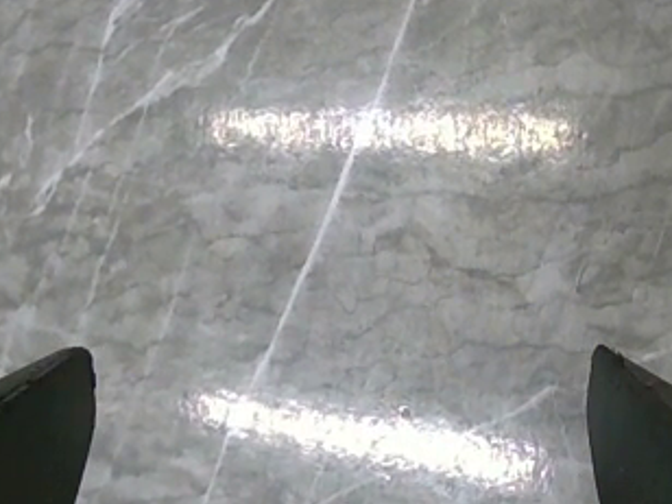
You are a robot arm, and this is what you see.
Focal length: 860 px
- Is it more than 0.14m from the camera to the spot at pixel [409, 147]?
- Yep
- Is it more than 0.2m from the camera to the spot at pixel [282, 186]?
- Yep
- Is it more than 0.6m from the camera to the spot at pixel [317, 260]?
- Nope
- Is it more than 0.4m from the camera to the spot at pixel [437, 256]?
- Nope
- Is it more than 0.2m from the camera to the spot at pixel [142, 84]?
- Yep
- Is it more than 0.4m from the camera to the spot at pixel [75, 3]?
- Nope
